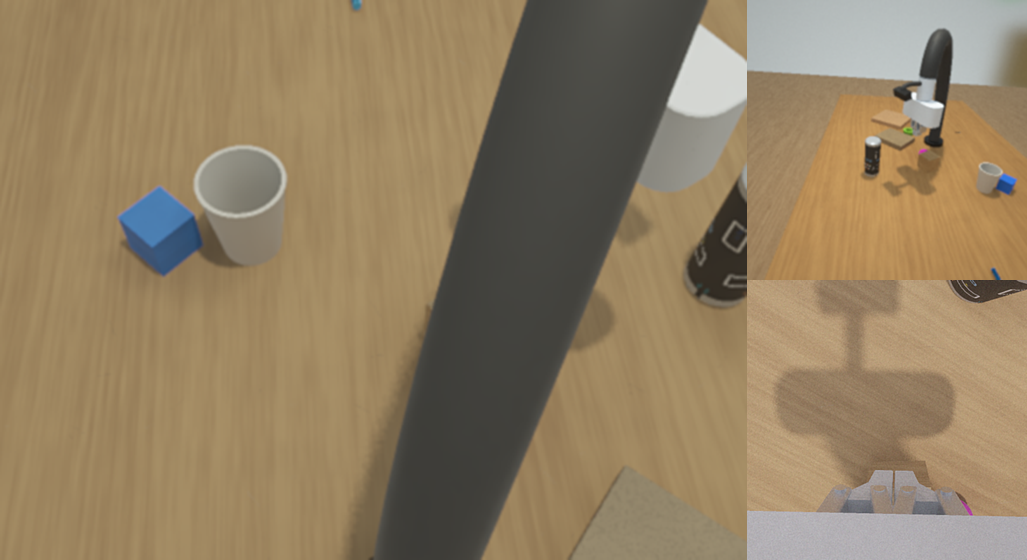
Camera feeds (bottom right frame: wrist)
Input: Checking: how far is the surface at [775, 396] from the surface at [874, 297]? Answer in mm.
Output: About 130 millimeters apart.
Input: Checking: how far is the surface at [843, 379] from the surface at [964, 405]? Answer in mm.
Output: About 117 millimeters apart.
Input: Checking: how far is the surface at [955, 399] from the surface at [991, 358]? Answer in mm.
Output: About 49 millimeters apart.
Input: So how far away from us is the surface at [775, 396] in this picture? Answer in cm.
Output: Roughly 29.7 centimeters from the viewpoint.
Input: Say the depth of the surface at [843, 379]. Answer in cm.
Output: Estimated at 29.1 centimeters.
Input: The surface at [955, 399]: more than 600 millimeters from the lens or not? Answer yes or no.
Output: no
